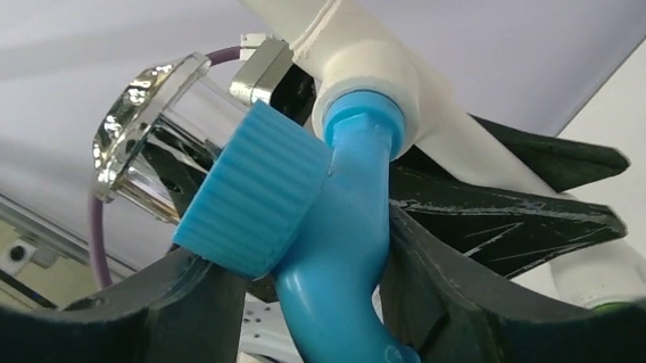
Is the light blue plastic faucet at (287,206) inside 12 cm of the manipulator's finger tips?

Yes.

